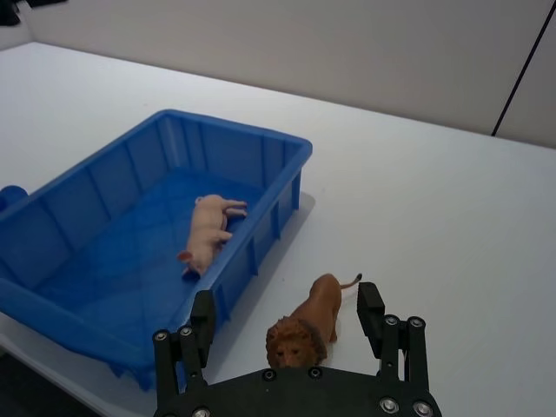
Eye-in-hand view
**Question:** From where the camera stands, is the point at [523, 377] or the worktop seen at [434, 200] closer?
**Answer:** The point at [523, 377].

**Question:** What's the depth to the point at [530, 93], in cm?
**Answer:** 43.8 centimeters.

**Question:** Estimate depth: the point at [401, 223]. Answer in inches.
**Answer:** 13.7 inches.

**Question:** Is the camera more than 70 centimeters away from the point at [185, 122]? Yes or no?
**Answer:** No.

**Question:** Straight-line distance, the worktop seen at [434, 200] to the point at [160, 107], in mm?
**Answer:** 424 millimeters.

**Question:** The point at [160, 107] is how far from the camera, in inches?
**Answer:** 21.4 inches.

